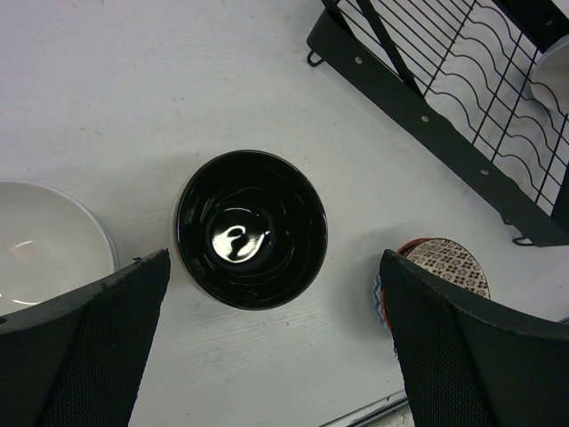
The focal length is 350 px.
From the lens, the spot at column 454, row 40 is about 46.4 cm away.
The depth of the spot at column 4, row 204 is 26.2 cm.
Relative to the camera, the spot at column 116, row 290 sits at a depth of 10.4 cm.
Measured in 3D, the distance from the spot at column 174, row 183 to the spot at column 454, row 40 is 41.4 cm.
The spot at column 280, row 335 appears at a camera distance of 34.3 cm.
